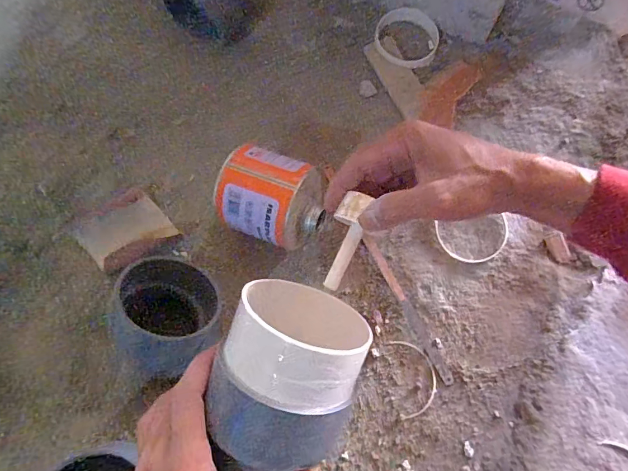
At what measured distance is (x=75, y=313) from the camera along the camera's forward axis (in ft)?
1.737

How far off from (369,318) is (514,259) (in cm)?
19.6

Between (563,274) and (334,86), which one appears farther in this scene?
(334,86)

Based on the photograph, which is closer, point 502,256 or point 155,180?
point 502,256

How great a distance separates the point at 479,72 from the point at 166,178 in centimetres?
45.9

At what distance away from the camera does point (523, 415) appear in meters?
0.428

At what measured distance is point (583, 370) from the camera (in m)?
0.420

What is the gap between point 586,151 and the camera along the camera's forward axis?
52.9cm

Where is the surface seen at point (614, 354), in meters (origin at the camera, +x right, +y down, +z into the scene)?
(0.327, 0.129, 0.423)

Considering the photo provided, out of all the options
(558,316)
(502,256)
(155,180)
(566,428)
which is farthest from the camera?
(155,180)

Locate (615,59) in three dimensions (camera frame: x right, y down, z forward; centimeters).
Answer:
(44.8, -26.1, 57.7)

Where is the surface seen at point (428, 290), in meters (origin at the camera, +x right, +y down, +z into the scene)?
(0.140, 0.067, 0.493)

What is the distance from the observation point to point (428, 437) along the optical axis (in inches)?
17.66

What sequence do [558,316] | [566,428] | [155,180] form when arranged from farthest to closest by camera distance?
[155,180], [558,316], [566,428]

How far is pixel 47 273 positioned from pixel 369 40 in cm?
53.5

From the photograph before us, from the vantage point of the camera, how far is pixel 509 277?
49.4cm

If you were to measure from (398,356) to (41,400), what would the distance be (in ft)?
1.387

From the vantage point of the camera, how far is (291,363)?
0.237 meters

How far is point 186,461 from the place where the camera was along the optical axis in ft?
0.814

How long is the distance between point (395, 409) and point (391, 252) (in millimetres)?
182

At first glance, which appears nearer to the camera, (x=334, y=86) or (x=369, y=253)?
(x=369, y=253)

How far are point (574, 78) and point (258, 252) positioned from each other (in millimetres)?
517

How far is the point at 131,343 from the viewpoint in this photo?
50.5 centimetres
